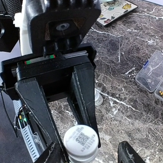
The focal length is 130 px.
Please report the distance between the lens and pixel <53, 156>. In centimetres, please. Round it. Approx. 8 cm.
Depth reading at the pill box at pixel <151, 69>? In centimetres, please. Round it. Approx. 37 cm.
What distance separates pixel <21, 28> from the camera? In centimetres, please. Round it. Approx. 9 cm.
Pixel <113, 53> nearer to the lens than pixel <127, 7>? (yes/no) Yes.
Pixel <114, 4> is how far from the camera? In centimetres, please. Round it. Approx. 57 cm.
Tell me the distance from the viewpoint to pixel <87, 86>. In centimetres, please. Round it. Approx. 12 cm.
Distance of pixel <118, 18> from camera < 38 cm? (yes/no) No.
